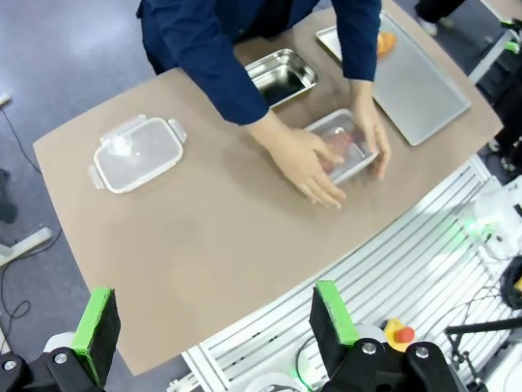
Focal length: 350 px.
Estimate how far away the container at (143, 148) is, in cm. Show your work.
True span ≈ 23.1 cm
Edges: (92, 179), (180, 126)
Apparent span = √((180 − 92)² + (179 − 126)²) = 103 px
Distance from the camera = focal length × true span ÷ apparent span = 350 × 23.1 ÷ 103 = 78.5 cm
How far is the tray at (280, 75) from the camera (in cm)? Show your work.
True span ≈ 11.8 cm
Edges: (271, 53), (294, 96)
Apparent span = √((294 − 271)² + (96 − 53)²) = 49 px
Distance from the camera = focal length × true span ÷ apparent span = 350 × 11.8 ÷ 49 = 84.3 cm
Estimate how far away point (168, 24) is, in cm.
56.3
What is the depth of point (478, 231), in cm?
80.6
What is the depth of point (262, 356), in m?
0.75
